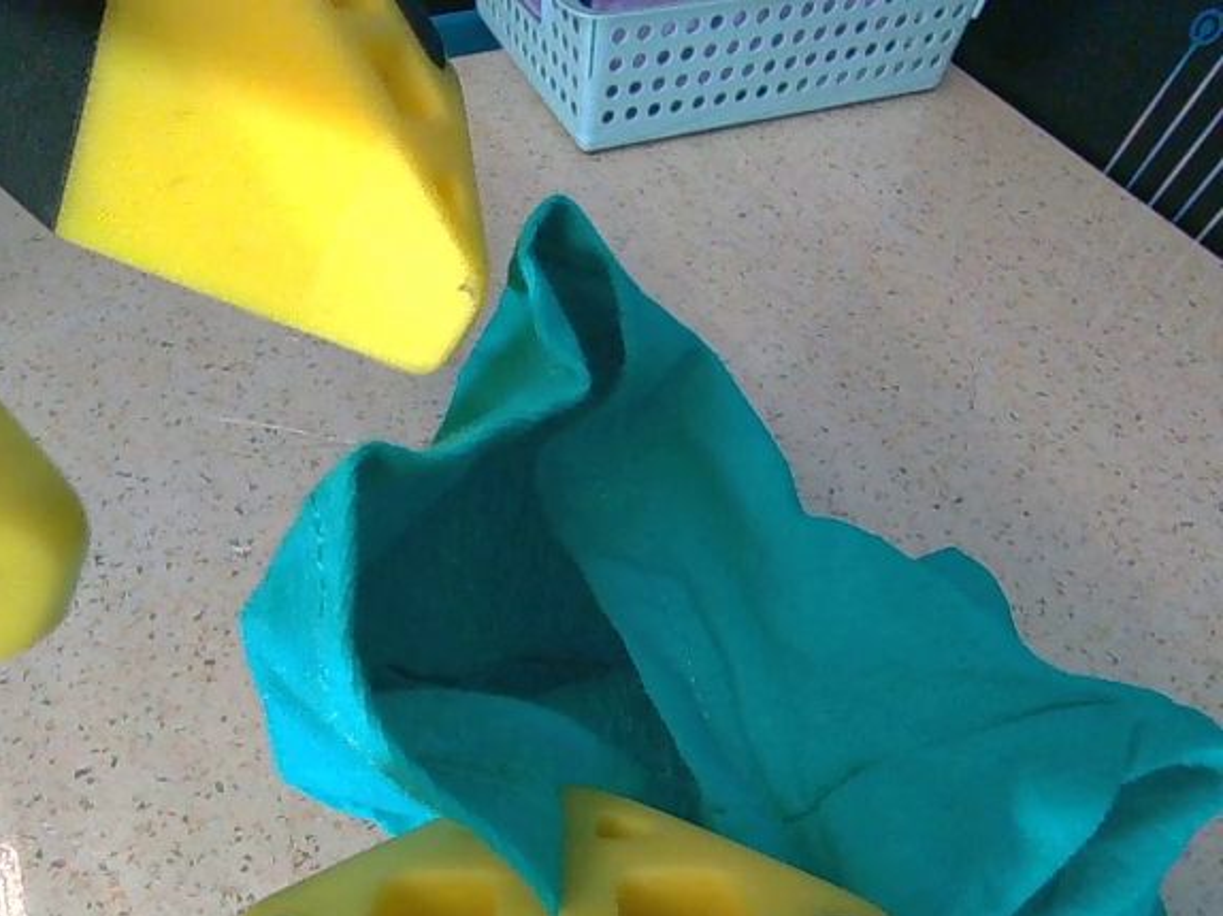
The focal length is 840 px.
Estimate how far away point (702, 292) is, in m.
0.437
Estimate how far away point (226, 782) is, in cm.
28.1
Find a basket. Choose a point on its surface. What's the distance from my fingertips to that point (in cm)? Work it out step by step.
Where the fingertips would meet: pixel (556, 829), depth ~ 9.3 cm
Basket: pixel (672, 69), depth ~ 47.1 cm
Forward = object depth - fingertip depth = 47.1 - 9.3 = 37.8 cm
Right of the fingertips ~ 7.1 cm
Down from the fingertips ~ -29.1 cm
Straight-line distance = sqrt(forward**2 + right**2 + down**2) = sqrt(37.8**2 + 7.1**2 + (-29.1)**2) = 48.2 cm
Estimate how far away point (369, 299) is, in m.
0.101
